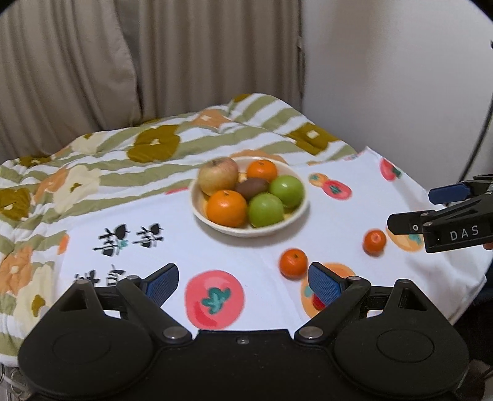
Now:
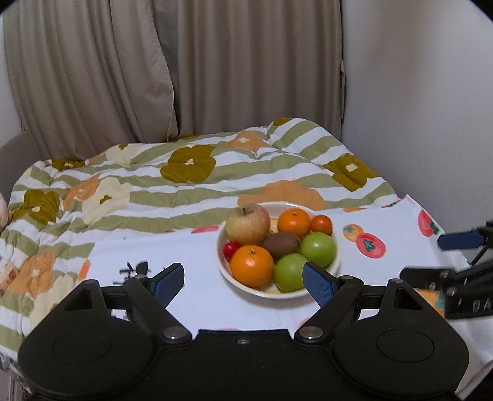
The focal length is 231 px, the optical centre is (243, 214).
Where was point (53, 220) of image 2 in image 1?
[26, 215]
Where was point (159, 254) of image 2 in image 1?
[135, 216]
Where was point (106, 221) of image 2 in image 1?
[78, 207]
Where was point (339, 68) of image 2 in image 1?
[296, 45]
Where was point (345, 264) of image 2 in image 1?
[314, 205]
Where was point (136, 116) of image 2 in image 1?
[99, 105]
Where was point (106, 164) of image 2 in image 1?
[73, 156]
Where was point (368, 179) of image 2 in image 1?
[330, 143]
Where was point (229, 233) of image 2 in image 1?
[201, 183]
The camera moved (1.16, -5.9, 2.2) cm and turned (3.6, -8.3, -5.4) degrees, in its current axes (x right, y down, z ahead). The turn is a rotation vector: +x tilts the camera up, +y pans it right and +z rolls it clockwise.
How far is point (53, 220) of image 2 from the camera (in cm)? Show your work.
In image 1: (26, 215)
Lens distortion: too large to triangulate
Depth ~ 76.7 cm
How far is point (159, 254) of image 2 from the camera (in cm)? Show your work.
In image 1: (135, 216)
Lens distortion: too large to triangulate
Depth ~ 39.1 cm
